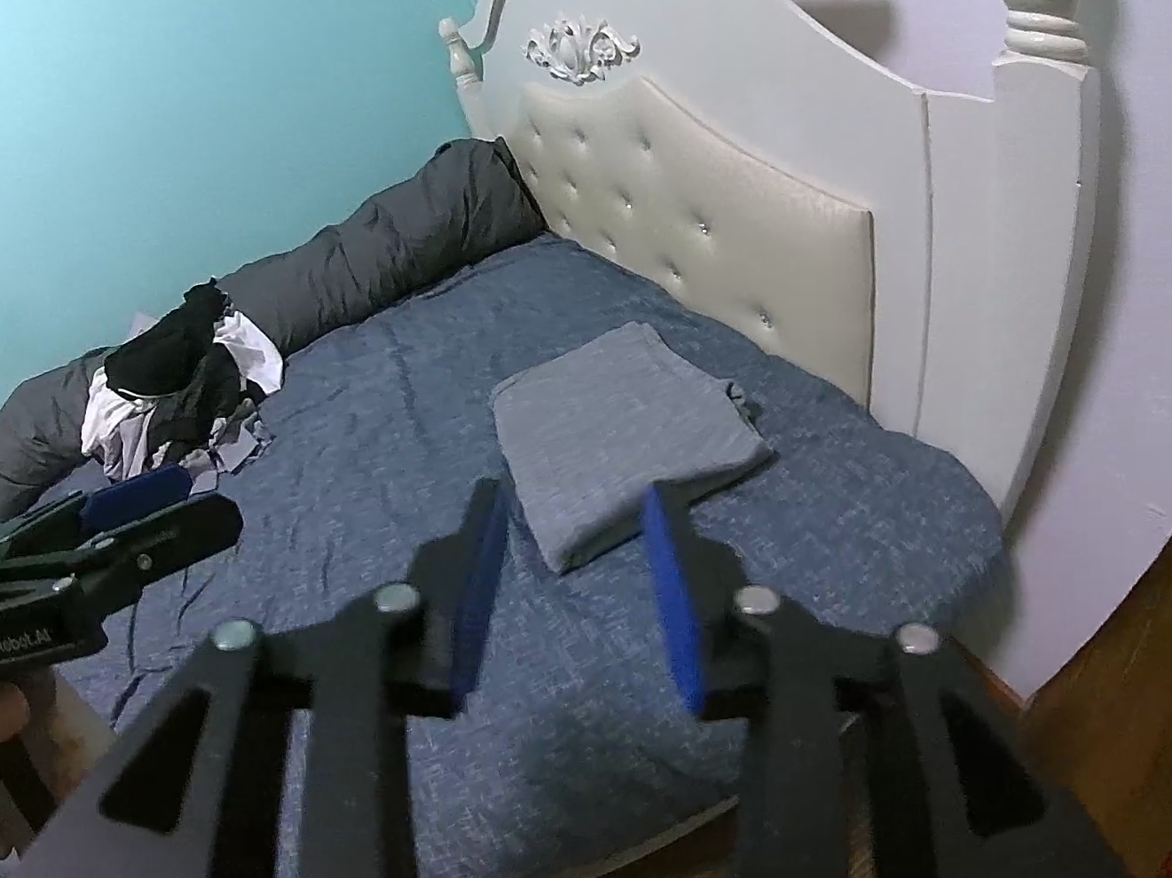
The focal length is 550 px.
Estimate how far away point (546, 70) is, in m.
0.817
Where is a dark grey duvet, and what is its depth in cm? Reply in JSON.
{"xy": [574, 756], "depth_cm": 31.3}
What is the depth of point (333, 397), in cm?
89.7
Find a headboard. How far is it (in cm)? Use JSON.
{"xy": [894, 235], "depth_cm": 38.4}
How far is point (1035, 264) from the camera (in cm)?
26.1
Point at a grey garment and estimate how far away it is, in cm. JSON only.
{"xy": [618, 415], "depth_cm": 55.9}
